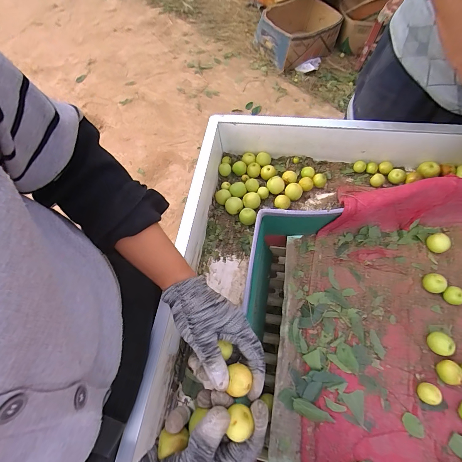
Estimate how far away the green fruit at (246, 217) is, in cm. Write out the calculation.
Edge pixels: (247, 207), (247, 226)
Physical size: about 3.8 cm
Apparent size = 226 - 207 = 19 px
Focal length: about 270 px
Depth = focal length * physical size / apparent size = 270 * 3.8 / 19 = 54.0 cm
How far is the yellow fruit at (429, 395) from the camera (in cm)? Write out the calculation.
Edge pixels: (416, 393), (441, 393)
Physical size: about 3.6 cm
Apparent size = 441 - 416 = 25 px
Depth = focal length * physical size / apparent size = 270 * 3.6 / 25 = 38.9 cm
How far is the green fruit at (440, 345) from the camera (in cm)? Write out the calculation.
Edge pixels: (426, 344), (455, 344)
Physical size: about 4.4 cm
Apparent size = 455 - 426 = 29 px
Depth = focal length * physical size / apparent size = 270 * 4.4 / 29 = 41.0 cm
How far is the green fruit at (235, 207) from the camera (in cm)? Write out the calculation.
Edge pixels: (224, 205), (243, 205)
Physical size: about 3.9 cm
Apparent size = 243 - 224 = 19 px
Depth = focal length * physical size / apparent size = 270 * 3.9 / 19 = 55.4 cm
